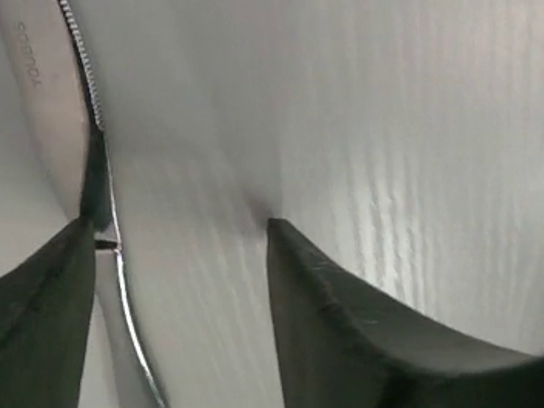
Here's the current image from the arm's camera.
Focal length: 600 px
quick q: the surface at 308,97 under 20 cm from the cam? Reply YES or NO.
YES
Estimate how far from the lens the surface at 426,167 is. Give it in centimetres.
14.3
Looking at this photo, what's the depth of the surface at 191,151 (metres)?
0.138
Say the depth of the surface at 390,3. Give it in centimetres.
11.6
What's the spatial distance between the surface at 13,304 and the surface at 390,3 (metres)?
0.087
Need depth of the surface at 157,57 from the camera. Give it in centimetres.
12.2
